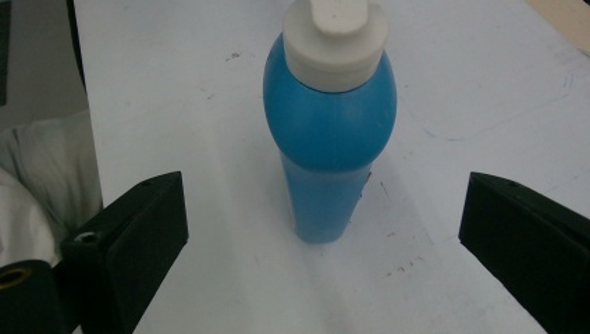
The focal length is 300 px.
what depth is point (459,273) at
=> 236 mm
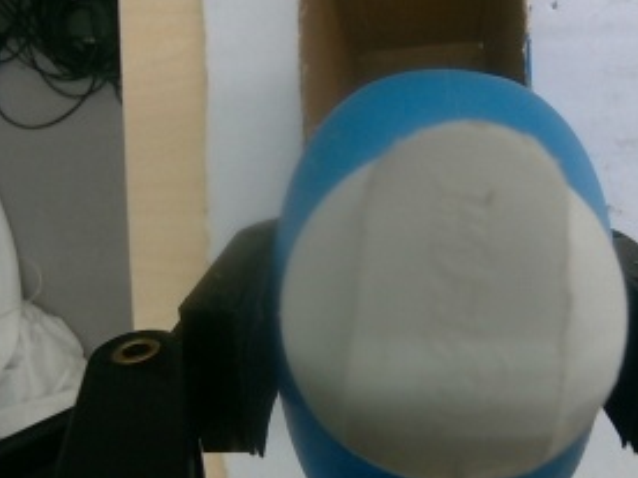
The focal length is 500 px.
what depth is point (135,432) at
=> 61 mm
